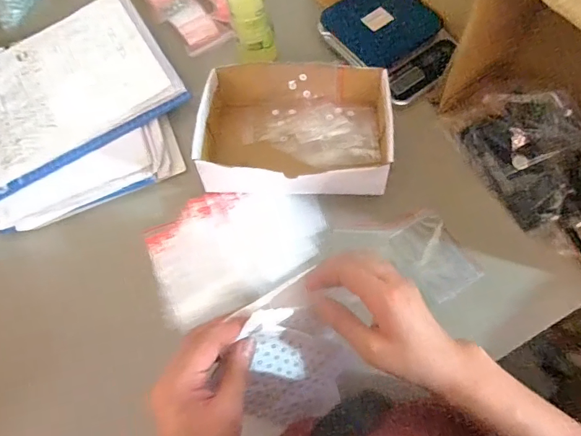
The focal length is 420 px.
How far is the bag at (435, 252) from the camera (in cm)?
51.6
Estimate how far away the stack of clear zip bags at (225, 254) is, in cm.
52.2
